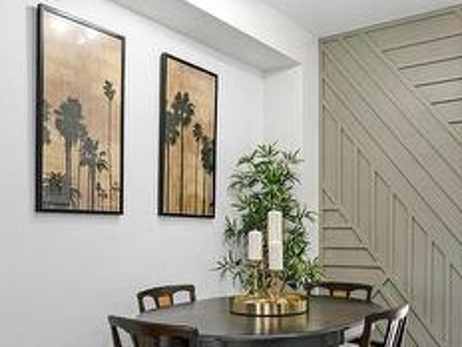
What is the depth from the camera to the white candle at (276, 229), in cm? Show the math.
Opposite edges: (275, 210), (275, 243)
True size parallel to the image plane ~ 16.3 cm
Size in pixels = 243 - 210 = 33 px
Focal length ~ 530 px
Distance = focal length * true size / size in pixels = 530 * 16.3 / 33 = 261.8 cm
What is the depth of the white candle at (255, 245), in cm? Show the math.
Opposite edges: (255, 229), (254, 262)
True size parallel to the image plane ~ 16.4 cm
Size in pixels = sqrt((255 - 254)**2 + (262 - 229)**2) = 33 px
Distance = focal length * true size / size in pixels = 530 * 16.4 / 33 = 263.4 cm
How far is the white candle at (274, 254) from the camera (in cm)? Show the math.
Opposite edges: (276, 241), (276, 271)
True size parallel to the image plane ~ 14.9 cm
Size in pixels = 271 - 241 = 30 px
Distance = focal length * true size / size in pixels = 530 * 14.9 / 30 = 263.2 cm
